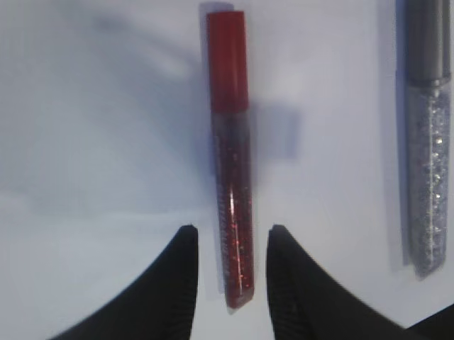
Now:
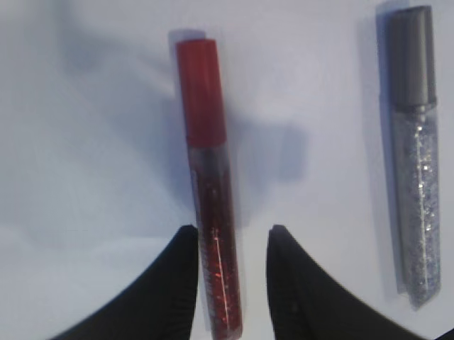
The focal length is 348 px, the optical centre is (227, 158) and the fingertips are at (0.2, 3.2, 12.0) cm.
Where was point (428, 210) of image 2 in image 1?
[437, 182]
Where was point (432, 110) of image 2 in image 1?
[446, 84]
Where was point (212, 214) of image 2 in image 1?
[232, 177]
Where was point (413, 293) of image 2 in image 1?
[418, 264]
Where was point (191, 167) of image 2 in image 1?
[214, 133]
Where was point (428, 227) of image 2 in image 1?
[436, 198]
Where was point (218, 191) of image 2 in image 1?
[239, 156]
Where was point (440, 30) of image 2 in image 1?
out of view
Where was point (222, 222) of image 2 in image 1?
[240, 185]
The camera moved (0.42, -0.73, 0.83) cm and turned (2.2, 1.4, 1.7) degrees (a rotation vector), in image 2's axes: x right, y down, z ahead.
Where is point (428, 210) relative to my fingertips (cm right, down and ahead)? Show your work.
Match in image 1: (437, 182)
Lens distortion: small
Corrected for the turn = (437, 182) rotated by (-2.2, -1.4, -1.7) degrees = (427, 189)
Parallax in y = 189 - 210 = -21 px
Pixels from centre = 189 - 158 = 31 px
Depth = (focal length * move down - pixels from centre * move ahead) / parallax = (348 * (-0.73) - 31 * 0.83) / (-21) = (-254.04 - 25.73) / (-21) = -279.77 / (-21) = 13.3 cm
Right of the camera = (x - centre x) * depth / focal length = (428 - 227) * 13.3 / 348 = 7.7 cm
Down from the camera = (y - centre y) * depth / focal length = (210 - 158) * 13.3 / 348 = 2.0 cm
Offset = (right, down, depth) - fingertips = (7.7, 2.0, 13.3) - (0.2, 3.2, 12.0) = (7.5, -1.2, 1.3) cm
Between the fingers? no
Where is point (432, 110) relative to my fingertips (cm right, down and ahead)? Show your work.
Match in image 1: (446, 84)
Lens distortion: small
Corrected for the turn = (446, 84) rotated by (-2.2, -1.4, -1.7) degrees = (431, 93)
Parallax in y = 93 - 110 = -17 px
Pixels from centre = 93 - 158 = -65 px
Depth = (focal length * move down - pixels from centre * move ahead) / parallax = (348 * (-0.73) - (-65) * 0.83) / (-17) = (-254.04 - (-53.95)) / (-17) = -200.09 / (-17) = 11.8 cm
Right of the camera = (x - centre x) * depth / focal length = (432 - 227) * 11.8 / 348 = 7.0 cm
Down from the camera = (y - centre y) * depth / focal length = (110 - 158) * 11.8 / 348 = -1.6 cm
Offset = (right, down, depth) - fingertips = (7.0, -1.6, 11.8) - (0.2, 3.2, 12.0) = (6.8, -4.8, -0.2) cm
Between the fingers? no
